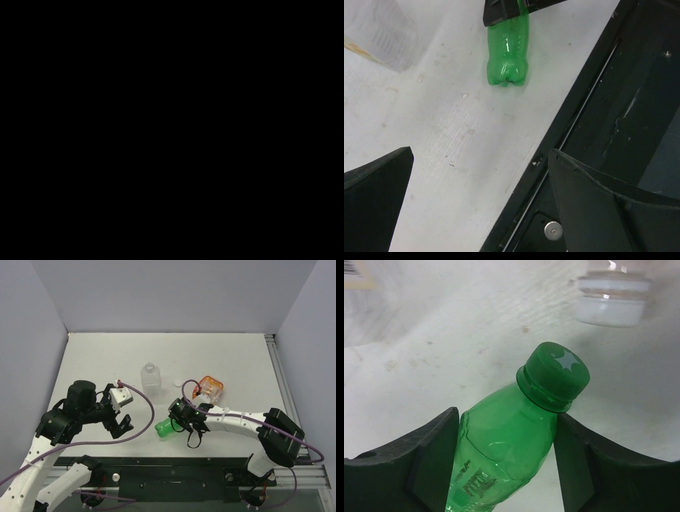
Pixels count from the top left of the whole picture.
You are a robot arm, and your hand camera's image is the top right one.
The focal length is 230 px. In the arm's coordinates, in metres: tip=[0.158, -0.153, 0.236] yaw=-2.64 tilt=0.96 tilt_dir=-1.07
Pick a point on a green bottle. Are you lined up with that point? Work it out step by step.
Green bottle: at (507, 50)
Where the gripper would land if lowered vertically: (485, 148)
Gap right in the image ≈ 0.030 m
Gap up in the image ≈ 0.141 m
Image right, in the arm's axes = (cos(yaw), sin(yaw)) = (cos(-2.64), sin(-2.64)) = (-0.877, -0.481)
Image up, in the arm's axes = (-sin(yaw), cos(yaw)) = (0.481, -0.877)
Move = gap right * image right + gap up * image up = 0.030 * (-0.877, -0.481) + 0.141 * (0.481, -0.877) = (0.042, -0.138) m
Target = tip + move = (0.158, -0.153) + (0.042, -0.138) = (0.200, -0.291) m
Length of the move = sqrt(0.042^2 + (-0.138)^2) = 0.144 m
Lined up (within 0.02 m)? 0.144 >= 0.02, so no
